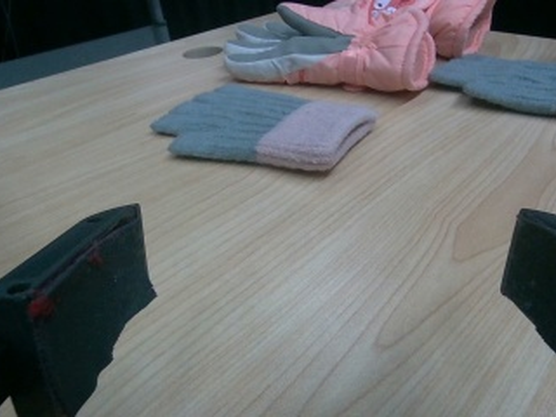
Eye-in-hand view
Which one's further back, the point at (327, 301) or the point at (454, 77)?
The point at (454, 77).
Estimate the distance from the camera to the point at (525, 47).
Approximately 38.5 centimetres.
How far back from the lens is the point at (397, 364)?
Approximately 13.3 centimetres.
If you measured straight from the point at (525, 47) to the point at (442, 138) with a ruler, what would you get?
Approximately 23.2 centimetres.
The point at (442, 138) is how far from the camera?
Approximately 25.4 centimetres.
